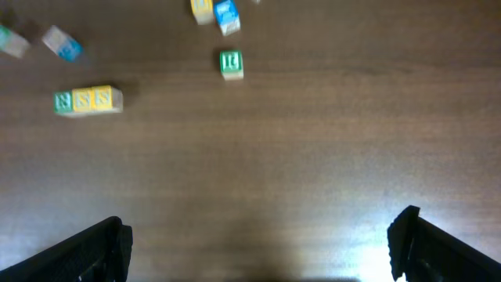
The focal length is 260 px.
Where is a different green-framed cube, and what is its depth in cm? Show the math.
Position in the image: (230, 57)
Endpoints: (231, 50), (231, 79)
Size in the image = 79 - 50 = 29 px
Real size ≈ 4.1 cm
Depth = focal length × real size / size in the image = 260 × 4.1 / 29 = 36.8 cm
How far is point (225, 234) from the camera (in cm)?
37.9
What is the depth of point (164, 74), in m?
0.401
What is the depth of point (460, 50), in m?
0.375
